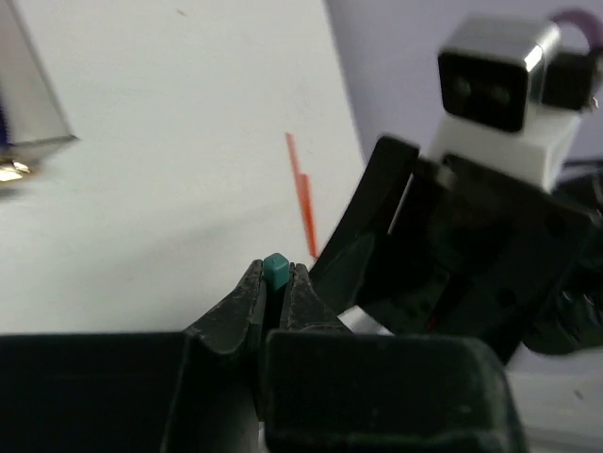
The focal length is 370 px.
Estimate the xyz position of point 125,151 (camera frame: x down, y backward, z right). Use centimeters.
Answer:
(-7.4, -34.8, -16.0)

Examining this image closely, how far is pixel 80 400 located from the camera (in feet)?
0.101

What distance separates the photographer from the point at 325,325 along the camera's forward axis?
0.273 feet

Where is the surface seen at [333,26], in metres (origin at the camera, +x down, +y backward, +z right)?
(-0.434, -0.786, 0.083)

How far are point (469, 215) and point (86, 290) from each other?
0.956 feet

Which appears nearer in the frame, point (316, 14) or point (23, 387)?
point (23, 387)

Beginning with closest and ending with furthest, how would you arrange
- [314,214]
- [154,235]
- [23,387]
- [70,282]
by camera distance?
[23,387] < [70,282] < [154,235] < [314,214]

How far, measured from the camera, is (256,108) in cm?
51.2

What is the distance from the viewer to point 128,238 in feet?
1.111

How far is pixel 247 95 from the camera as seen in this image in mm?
499

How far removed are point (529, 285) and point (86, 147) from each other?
0.339 meters

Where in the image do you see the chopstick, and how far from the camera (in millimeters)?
(275, 270), 121 millimeters

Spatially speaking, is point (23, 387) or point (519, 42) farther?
point (519, 42)

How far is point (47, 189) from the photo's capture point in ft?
0.955

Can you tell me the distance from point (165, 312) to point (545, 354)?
319 millimetres

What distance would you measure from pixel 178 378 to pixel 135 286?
0.327 meters

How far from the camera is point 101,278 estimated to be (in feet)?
1.030

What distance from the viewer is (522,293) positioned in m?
0.150
